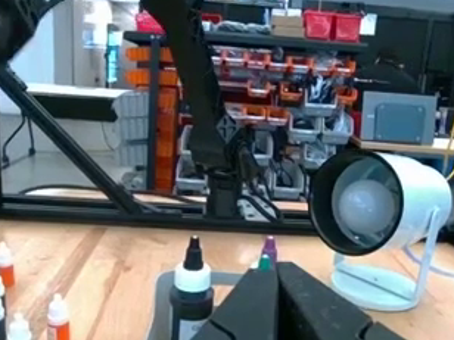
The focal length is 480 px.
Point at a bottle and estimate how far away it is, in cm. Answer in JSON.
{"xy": [190, 292], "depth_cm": 35.9}
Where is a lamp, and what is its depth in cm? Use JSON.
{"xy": [381, 196], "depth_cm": 49.9}
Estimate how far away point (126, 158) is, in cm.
287.3
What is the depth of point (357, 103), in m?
2.314
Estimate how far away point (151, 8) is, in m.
0.567
